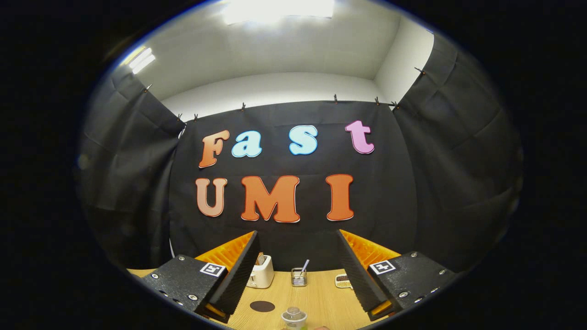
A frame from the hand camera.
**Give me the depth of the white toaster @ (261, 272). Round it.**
The white toaster @ (261, 272) sits about 47 centimeters away.

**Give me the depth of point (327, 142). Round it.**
Point (327, 142) sits about 92 centimeters away.

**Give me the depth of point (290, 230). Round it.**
Point (290, 230) sits about 75 centimeters away.

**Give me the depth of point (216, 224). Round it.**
Point (216, 224) sits about 81 centimeters away.

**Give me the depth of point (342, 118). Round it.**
Point (342, 118) sits about 99 centimeters away.

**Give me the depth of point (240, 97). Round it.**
Point (240, 97) sits about 181 centimeters away.

